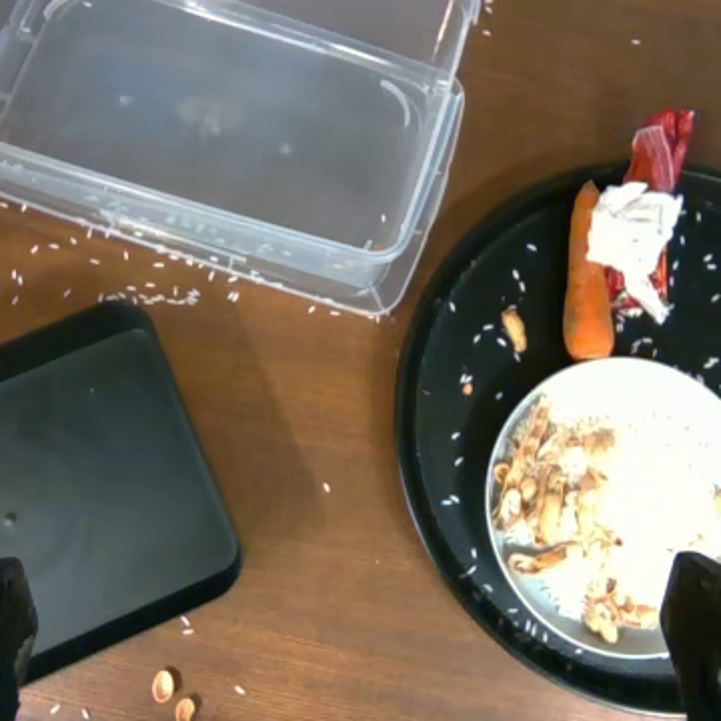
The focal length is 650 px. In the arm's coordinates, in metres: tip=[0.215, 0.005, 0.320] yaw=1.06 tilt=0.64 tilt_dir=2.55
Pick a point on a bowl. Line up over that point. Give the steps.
Bowl: pixel (629, 391)
Going straight down, the gripper lands at: (322, 509)
Gap right in the image ≈ 0.203 m
Gap up in the image ≈ 0.077 m
Image right, in the arm's axes = (cos(yaw), sin(yaw)) = (cos(1.06), sin(1.06)) = (0.489, 0.872)
Image up, in the arm's axes = (-sin(yaw), cos(yaw)) = (-0.872, 0.489)
Move = gap right · image right + gap up · image up = 0.203 · (0.489, 0.872) + 0.077 · (-0.872, 0.489) = (0.032, 0.215) m
New position = tip + move = (0.215, 0.005) + (0.032, 0.215) = (0.247, 0.220) m
Length of the move = √(0.032² + 0.215²) = 0.217 m
Lined up before moving (within 0.02 m)? 0.217 ≥ 0.02, so no
